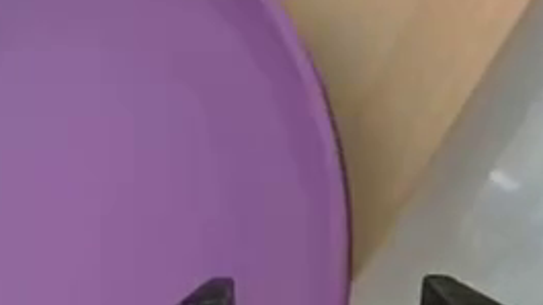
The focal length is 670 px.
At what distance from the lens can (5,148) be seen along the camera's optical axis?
0.689 ft

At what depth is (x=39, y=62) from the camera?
0.21m

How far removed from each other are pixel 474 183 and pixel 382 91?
0.476 feet

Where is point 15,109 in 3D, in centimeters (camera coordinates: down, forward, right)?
(-1.3, 21.0, -8.1)

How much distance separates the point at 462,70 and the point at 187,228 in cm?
8.6

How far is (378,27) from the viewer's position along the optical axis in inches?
7.16

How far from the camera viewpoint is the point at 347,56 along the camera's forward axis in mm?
184

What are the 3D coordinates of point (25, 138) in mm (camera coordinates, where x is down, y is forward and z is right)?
(-4, 208, -77)

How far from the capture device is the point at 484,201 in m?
0.30

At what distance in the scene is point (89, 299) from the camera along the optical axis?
0.648ft

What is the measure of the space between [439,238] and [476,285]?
2.7cm

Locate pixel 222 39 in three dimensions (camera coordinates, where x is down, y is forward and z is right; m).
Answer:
(-0.030, 0.178, -0.013)

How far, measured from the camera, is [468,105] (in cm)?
17.8

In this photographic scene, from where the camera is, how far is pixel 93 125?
20.1 cm

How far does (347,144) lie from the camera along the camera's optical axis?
0.597 feet
